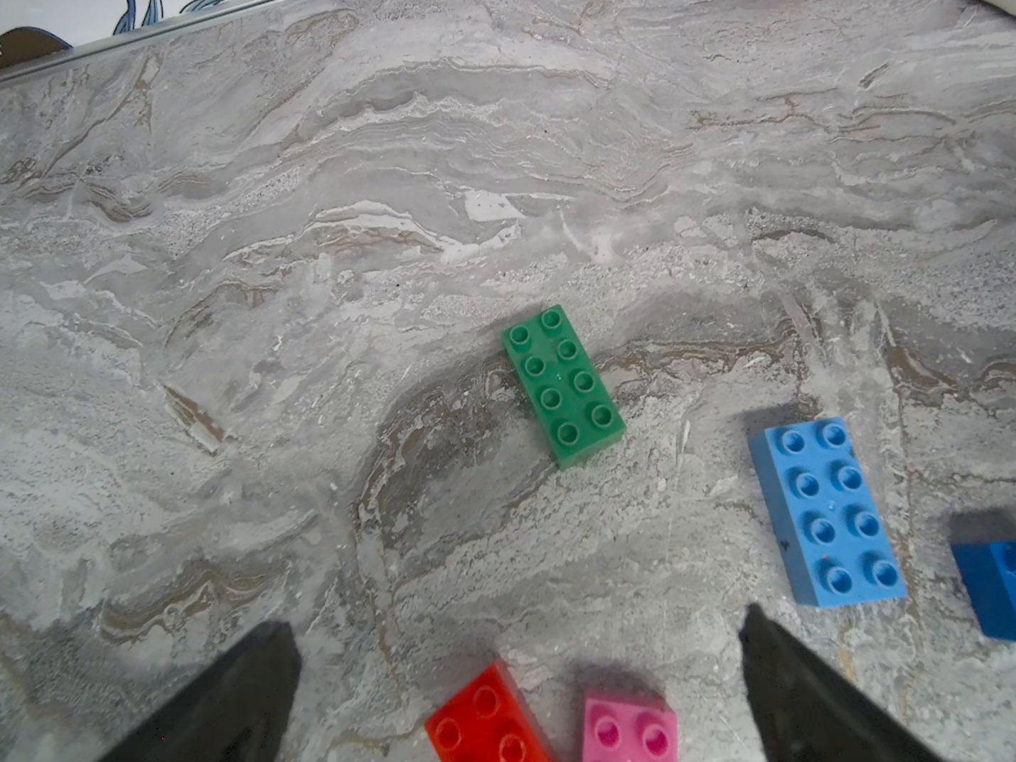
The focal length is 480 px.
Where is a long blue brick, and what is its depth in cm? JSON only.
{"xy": [825, 517], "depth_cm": 18.0}
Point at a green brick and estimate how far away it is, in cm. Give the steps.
Pixel: (574, 407)
Opposite edges: (529, 320), (595, 451)
Span in the image = sqrt((595 - 529)^2 + (451 - 320)^2) = 147 px
True span ≈ 6.5 cm
Depth = focal length * true span / span in the image = 480 * 6.5 / 147 = 21.2 cm
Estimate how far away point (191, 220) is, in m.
0.291
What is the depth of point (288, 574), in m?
0.213
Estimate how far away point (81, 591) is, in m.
0.219
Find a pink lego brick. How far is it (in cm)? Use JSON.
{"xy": [631, 727], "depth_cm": 16.5}
